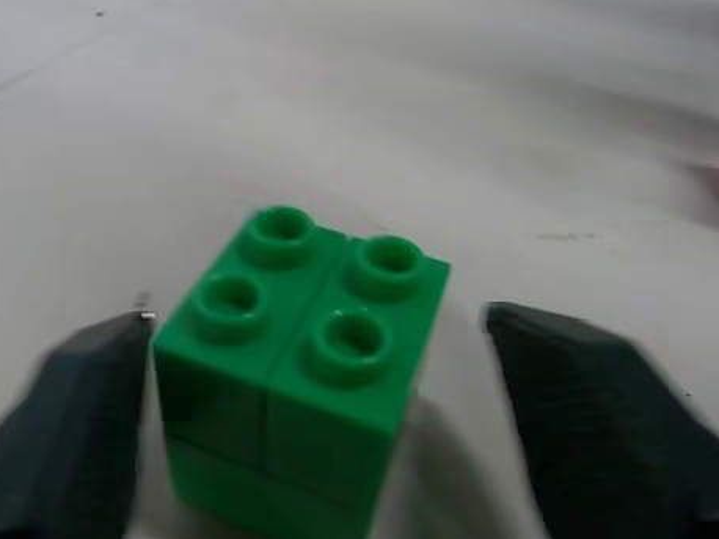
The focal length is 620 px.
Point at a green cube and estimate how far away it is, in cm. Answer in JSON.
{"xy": [299, 376], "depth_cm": 7.8}
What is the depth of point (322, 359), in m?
0.077
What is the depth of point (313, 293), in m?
0.091
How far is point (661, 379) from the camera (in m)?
0.072
